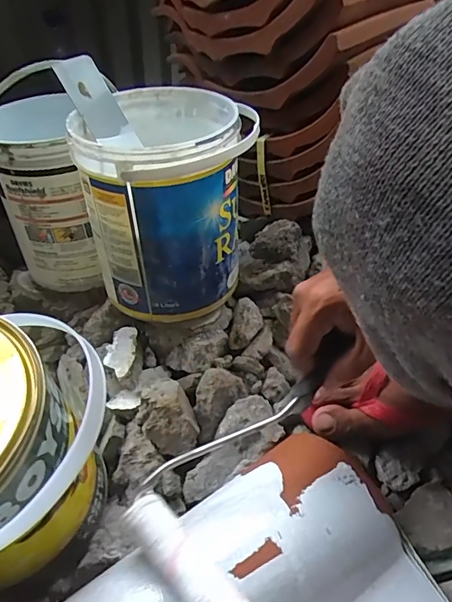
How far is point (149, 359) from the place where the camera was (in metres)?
0.553

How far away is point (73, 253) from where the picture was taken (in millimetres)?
594

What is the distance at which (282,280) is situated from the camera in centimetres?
58.0

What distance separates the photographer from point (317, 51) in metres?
0.500

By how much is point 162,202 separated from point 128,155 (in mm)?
52

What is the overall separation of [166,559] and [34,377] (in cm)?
14.9

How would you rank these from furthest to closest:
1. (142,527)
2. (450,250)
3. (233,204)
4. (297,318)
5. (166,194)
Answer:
1. (233,204)
2. (166,194)
3. (297,318)
4. (142,527)
5. (450,250)

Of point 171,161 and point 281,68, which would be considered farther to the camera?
point 281,68

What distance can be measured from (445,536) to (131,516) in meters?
0.289

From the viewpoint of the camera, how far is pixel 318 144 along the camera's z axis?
1.815ft

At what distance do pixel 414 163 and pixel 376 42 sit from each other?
0.490 metres

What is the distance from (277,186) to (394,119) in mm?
503

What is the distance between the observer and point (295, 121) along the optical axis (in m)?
0.573

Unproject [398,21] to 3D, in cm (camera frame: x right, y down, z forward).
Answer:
(20.3, -32.8, 55.6)

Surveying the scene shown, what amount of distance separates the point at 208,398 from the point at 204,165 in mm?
234

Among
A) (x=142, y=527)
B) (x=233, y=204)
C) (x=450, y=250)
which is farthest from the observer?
(x=233, y=204)

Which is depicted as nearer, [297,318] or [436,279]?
[436,279]

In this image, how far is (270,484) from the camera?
396 mm

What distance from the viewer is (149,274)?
490 millimetres

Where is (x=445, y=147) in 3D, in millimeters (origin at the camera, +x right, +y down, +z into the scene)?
(57, -40, 123)

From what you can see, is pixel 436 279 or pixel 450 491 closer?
pixel 436 279

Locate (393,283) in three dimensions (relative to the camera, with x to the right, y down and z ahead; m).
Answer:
(0.052, -0.005, 0.147)

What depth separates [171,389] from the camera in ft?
1.606
